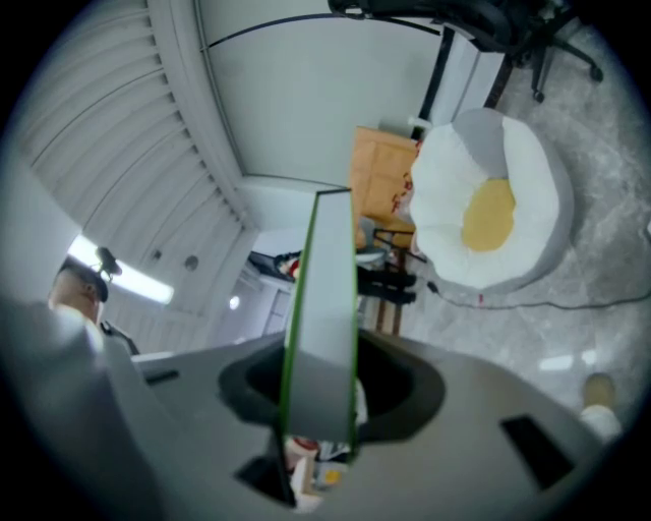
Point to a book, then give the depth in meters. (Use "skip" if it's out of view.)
(322,306), 0.09 metres
